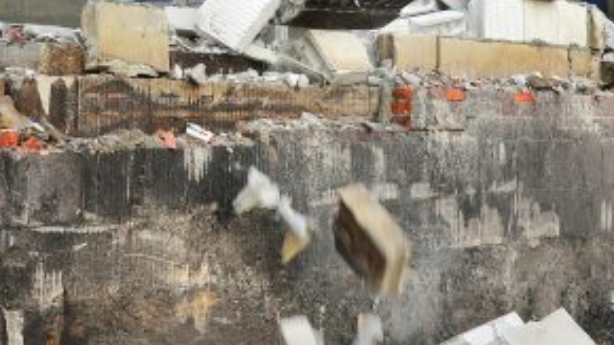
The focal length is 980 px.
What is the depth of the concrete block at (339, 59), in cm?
445.9
